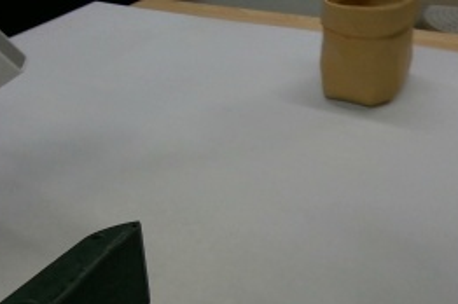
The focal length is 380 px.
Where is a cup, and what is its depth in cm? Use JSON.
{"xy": [366, 48], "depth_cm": 26.6}
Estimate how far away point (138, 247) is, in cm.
8.1
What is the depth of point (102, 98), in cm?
35.1
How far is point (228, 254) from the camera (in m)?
0.21
